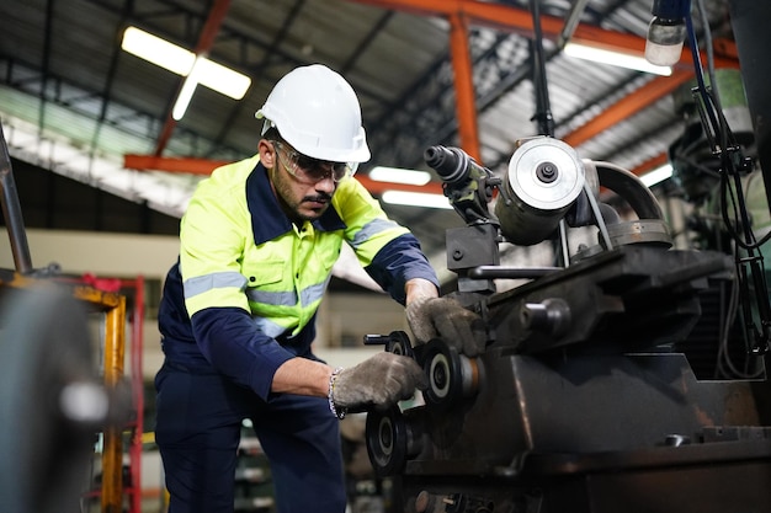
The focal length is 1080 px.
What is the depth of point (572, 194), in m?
1.960
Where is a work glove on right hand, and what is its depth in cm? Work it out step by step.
Pixel: (377, 383)
Opposite edges: (330, 396), (421, 370)
Size in the image = √((421 − 330)² + (396 − 370)²) = 95 px
Physical size ≈ 16.8 cm
Depth = focal length × physical size ÷ size in the image = 1080 × 16.8 ÷ 95 = 191.0 cm
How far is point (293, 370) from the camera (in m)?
2.035
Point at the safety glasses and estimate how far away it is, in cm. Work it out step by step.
Pixel: (310, 166)
Opposite edges: (276, 154), (352, 174)
Size in the image = √((352 − 276)² + (174 − 154)²) = 79 px
Physical size ≈ 16.9 cm
Depth = focal length × physical size ÷ size in the image = 1080 × 16.9 ÷ 79 = 231.0 cm
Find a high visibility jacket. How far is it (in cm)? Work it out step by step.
Pixel: (267, 273)
Opposite edges: (159, 325), (386, 217)
Size in the image = √((386 − 159)² + (325 − 217)²) = 251 px
Physical size ≈ 54.5 cm
Depth = focal length × physical size ÷ size in the image = 1080 × 54.5 ÷ 251 = 234.5 cm
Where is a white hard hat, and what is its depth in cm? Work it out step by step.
Pixel: (317, 115)
Opposite edges: (277, 83), (368, 156)
Size in the image = √((368 − 277)² + (156 − 83)²) = 117 px
Physical size ≈ 25.3 cm
Depth = focal length × physical size ÷ size in the image = 1080 × 25.3 ÷ 117 = 233.5 cm
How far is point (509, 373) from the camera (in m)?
1.742
